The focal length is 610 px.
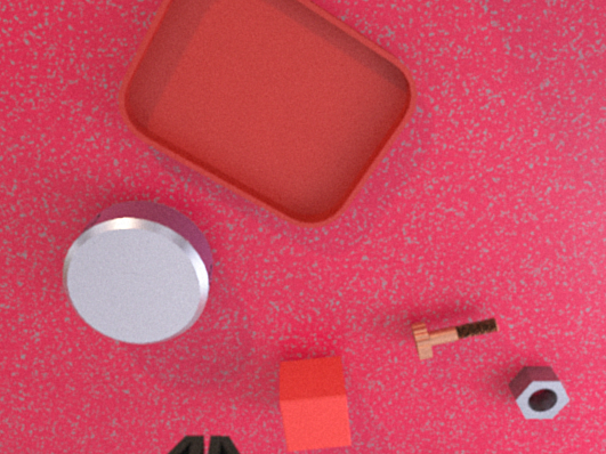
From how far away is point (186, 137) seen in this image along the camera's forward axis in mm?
352

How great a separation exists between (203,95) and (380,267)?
15.5cm

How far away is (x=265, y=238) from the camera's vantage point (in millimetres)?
383

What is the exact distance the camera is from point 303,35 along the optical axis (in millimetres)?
330

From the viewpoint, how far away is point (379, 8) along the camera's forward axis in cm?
32.8

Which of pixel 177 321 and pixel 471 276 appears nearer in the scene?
pixel 177 321

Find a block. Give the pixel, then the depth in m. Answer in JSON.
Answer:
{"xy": [314, 404], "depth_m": 0.386}

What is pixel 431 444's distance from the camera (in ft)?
1.500

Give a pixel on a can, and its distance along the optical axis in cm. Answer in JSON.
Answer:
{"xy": [138, 273], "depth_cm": 35.2}

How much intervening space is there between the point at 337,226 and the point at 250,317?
8.7 cm

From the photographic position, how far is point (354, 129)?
0.353 meters

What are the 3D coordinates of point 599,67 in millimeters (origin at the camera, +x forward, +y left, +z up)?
(345, -167, 90)

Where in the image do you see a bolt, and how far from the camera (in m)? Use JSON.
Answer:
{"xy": [447, 334], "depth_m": 0.398}

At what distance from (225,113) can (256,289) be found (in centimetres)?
11.8

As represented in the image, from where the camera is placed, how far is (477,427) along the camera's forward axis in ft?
1.481

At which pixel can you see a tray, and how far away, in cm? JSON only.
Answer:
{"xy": [265, 90], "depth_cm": 34.2}

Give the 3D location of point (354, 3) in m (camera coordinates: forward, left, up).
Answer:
(0.327, -0.028, 0.120)

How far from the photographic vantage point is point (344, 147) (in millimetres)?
357

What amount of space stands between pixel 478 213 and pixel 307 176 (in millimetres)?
110

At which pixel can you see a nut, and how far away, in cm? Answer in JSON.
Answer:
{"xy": [543, 399], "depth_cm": 43.4}
